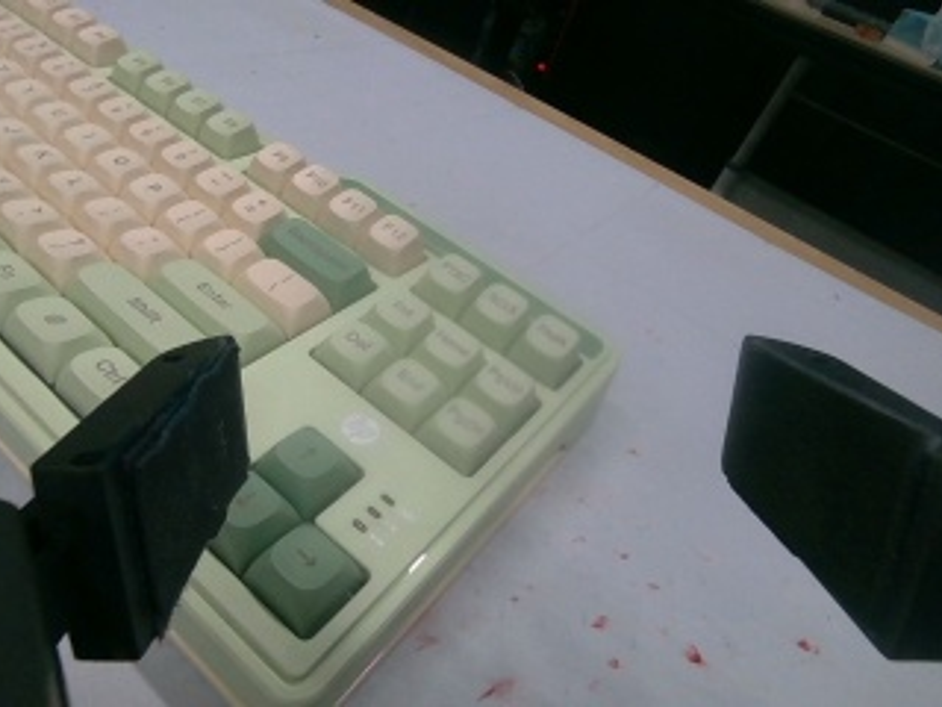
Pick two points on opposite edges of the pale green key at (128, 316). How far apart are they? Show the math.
Real span ~ 1.6 cm
Endpoints: (112, 335), (151, 291)
Span in the image = sqrt((151 - 112)**2 + (335 - 291)**2) = 59 px
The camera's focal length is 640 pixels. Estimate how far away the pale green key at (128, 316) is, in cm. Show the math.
Depth = focal length * real span / span in the image = 640 * 1.6 / 59 = 17.4 cm
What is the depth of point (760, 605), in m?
0.193
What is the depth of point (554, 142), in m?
0.438
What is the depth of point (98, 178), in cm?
21.4
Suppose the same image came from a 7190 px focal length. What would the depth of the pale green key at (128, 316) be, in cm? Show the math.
Depth = focal length * real span / span in the image = 7190 * 1.6 / 59 = 195.0 cm
